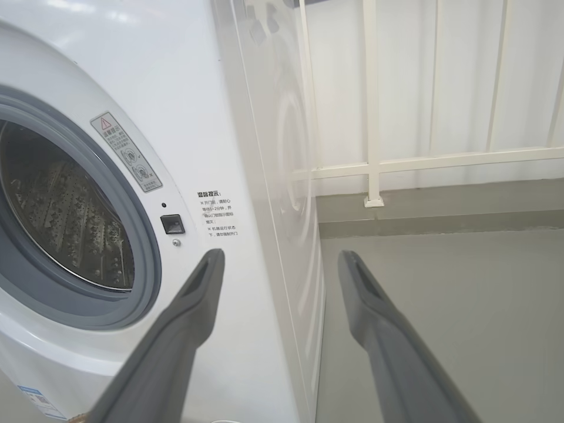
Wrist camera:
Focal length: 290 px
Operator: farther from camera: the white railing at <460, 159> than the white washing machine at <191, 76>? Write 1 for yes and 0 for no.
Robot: 1
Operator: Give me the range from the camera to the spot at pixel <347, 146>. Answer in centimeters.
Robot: 116.9
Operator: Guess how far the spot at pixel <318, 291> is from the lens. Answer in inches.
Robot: 26.9
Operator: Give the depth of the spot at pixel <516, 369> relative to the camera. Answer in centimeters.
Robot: 55.0
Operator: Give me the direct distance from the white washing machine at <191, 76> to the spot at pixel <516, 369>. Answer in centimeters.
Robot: 75.7
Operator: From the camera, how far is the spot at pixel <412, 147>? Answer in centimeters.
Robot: 112.7
